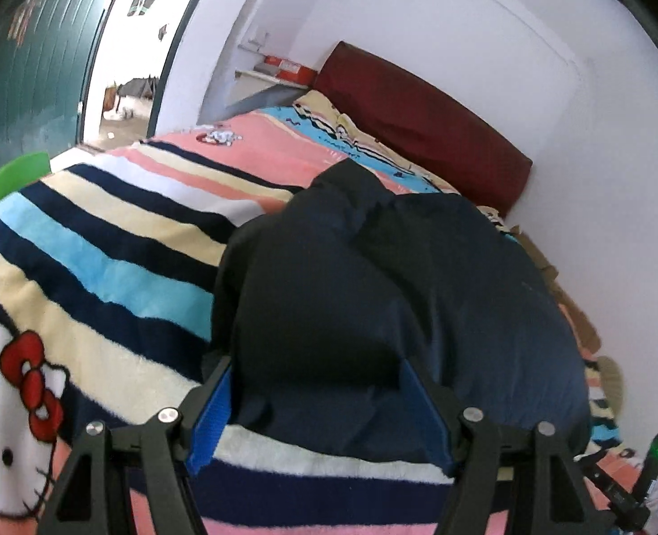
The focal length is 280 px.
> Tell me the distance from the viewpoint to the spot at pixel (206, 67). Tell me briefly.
Seen from the camera, the spot at pixel (206, 67) lies at a depth of 858 mm.
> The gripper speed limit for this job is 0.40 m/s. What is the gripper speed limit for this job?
0.40 m/s
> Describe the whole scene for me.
A bed with a colourful striped cover stands against pale walls, with a doorway behind it on the left. A large piece of dark fabric lies bunched up on the bed. Two black gripper arms with blue pads reach in from the bottom of the view.
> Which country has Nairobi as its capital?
Kenya
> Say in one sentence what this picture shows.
Two black robot grippers are at a bundle of dark cloth on a bed in a bedroom.
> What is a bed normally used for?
Sleeping or resting
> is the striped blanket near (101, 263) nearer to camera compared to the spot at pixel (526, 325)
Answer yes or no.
No.
